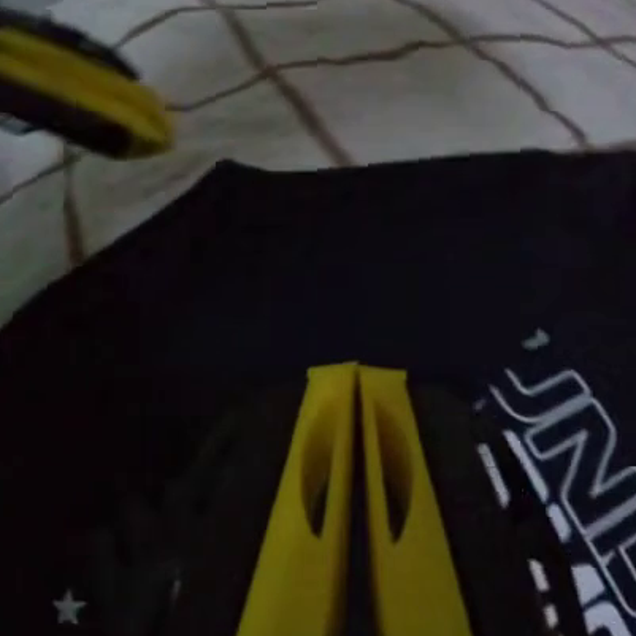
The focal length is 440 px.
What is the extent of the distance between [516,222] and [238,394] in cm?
25.3

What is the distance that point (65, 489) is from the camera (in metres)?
0.27

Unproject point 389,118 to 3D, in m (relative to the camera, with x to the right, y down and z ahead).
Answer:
(0.067, -0.206, 0.438)

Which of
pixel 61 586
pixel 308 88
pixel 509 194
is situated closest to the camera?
pixel 61 586

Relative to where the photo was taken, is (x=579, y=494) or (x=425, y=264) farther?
(x=425, y=264)

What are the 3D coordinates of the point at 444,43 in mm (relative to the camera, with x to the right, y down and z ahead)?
(148, -360, 516)

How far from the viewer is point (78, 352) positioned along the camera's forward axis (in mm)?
314

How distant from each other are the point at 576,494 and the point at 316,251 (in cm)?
24.8

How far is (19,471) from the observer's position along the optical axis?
0.28 metres

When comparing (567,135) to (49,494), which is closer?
(49,494)

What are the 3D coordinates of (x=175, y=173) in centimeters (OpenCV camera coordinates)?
(-13.8, -14.3, 42.2)

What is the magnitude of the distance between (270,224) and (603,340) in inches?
10.48

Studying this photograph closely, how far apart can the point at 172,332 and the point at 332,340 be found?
4.45 inches

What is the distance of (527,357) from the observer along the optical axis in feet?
0.94

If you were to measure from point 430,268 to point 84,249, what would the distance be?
0.30 m

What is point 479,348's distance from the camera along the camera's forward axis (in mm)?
290

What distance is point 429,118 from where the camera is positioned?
0.44 m

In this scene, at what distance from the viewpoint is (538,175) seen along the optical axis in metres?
0.37

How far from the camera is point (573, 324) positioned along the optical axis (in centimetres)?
29.6

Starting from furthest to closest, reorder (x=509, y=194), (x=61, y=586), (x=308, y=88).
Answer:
(x=308, y=88), (x=509, y=194), (x=61, y=586)

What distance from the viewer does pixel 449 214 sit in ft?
1.13

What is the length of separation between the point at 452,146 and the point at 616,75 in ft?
1.12

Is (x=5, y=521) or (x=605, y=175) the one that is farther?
(x=605, y=175)
